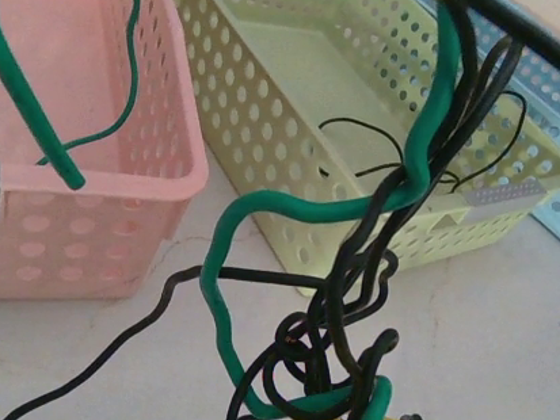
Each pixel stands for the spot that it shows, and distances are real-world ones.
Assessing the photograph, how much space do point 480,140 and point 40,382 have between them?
1.083 ft

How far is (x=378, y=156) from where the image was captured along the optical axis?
0.406 meters

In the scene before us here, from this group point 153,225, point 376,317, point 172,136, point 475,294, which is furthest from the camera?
point 475,294

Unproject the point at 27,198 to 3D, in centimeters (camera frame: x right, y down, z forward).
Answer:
(-7.6, -0.3, 16.9)

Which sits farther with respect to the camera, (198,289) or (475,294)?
(475,294)

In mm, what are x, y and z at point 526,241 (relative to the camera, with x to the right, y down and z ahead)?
(200, 25, 413)

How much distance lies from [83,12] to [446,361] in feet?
1.060

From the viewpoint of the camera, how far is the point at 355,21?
48.5cm

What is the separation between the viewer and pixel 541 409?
0.959 feet

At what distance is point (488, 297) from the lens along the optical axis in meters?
0.345

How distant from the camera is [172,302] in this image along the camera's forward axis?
0.825 feet

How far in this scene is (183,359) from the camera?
23.3 cm

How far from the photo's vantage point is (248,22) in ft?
1.534

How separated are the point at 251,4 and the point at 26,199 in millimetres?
339

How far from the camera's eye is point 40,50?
33.3cm

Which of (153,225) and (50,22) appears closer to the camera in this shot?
(153,225)

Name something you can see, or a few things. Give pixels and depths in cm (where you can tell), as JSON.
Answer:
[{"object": "green cable", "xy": [308, 207]}, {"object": "green basket", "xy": [308, 80], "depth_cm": 44.1}, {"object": "pink basket", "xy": [37, 209], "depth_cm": 17.7}, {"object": "black cables", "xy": [338, 305]}]

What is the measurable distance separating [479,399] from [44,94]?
0.960 feet
